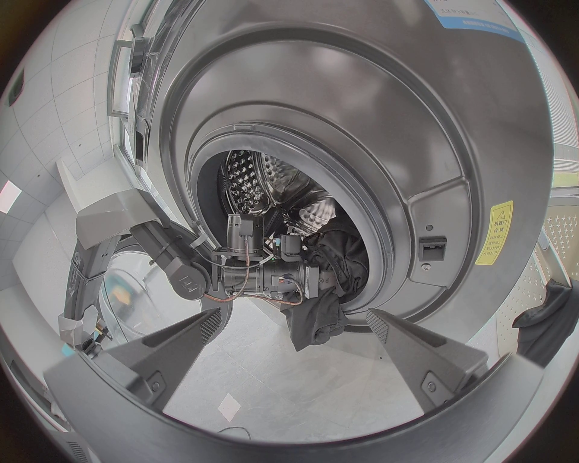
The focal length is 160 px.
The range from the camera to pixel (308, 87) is 7 cm.
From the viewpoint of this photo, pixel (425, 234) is 9 cm away.
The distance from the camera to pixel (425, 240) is 10 cm.
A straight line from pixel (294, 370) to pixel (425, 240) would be 58 cm long.
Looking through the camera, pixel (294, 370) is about 43 cm away.
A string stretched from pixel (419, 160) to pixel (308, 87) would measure 8 cm.
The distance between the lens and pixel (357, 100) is 7 cm.
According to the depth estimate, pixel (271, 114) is 10 cm from the camera.
